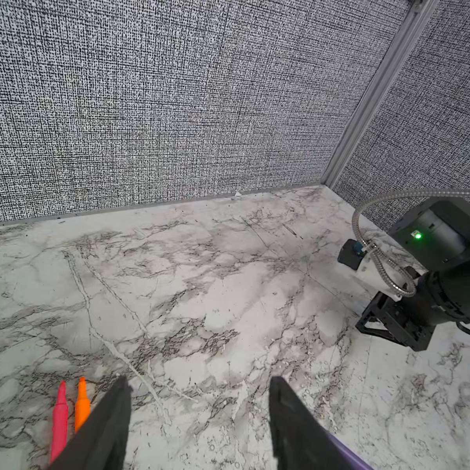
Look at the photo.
My fingers reach the orange pen located at (82, 404) once I move 4.9 in to the left, 7.4 in down and 4.6 in forward.
